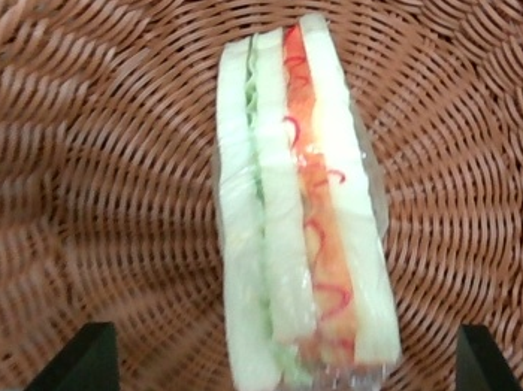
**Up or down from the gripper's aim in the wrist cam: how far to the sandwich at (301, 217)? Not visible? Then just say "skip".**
You need 1.1 in up.

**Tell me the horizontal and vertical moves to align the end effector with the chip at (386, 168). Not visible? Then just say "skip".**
skip

